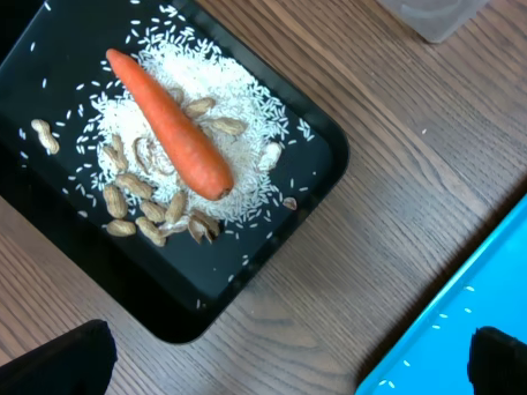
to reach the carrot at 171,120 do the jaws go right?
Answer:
no
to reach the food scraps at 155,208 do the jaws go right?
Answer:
no
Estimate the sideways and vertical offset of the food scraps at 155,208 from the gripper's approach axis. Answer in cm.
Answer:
The gripper should go 10.2cm to the left and 4.9cm down.
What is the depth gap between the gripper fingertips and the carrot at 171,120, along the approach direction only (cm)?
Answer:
Roughly 17.3cm ahead of the tips.
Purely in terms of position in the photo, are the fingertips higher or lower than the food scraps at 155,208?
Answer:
In the photo, the fingertips appear lower than the food scraps at 155,208.
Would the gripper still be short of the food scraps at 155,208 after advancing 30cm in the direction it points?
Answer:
no
